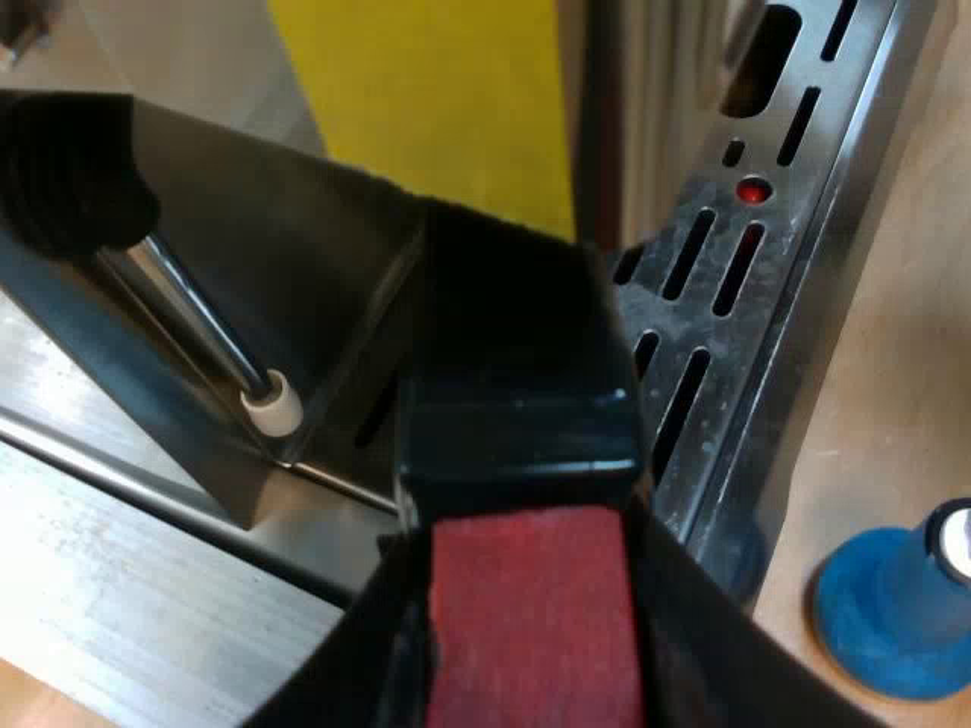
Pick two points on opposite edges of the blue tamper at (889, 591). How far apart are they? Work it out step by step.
Physical size ≈ 4.9 cm
Opposite edges: (889, 528), (889, 696)
Size in the image = 696 − 528 = 168 px
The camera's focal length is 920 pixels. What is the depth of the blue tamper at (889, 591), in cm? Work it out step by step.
Depth = focal length × physical size / size in the image = 920 × 4.9 / 168 = 26.8 cm
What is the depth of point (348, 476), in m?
0.253
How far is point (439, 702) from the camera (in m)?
0.089
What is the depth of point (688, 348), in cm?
26.5
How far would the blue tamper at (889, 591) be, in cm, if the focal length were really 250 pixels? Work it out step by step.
Depth = focal length × physical size / size in the image = 250 × 4.9 / 168 = 7.3 cm
